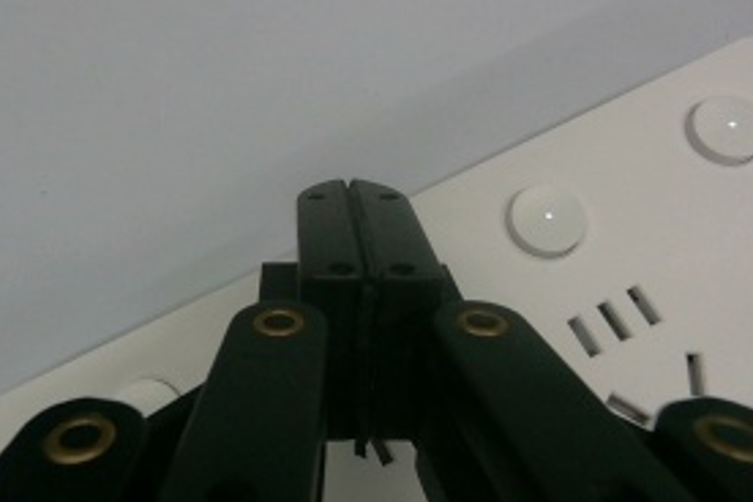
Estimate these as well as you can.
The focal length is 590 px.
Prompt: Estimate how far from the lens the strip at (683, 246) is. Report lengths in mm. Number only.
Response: 112

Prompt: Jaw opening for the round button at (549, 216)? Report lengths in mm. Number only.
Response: 15

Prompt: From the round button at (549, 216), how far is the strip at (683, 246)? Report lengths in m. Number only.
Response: 0.025

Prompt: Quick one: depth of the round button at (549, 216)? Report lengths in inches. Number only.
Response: 4.5

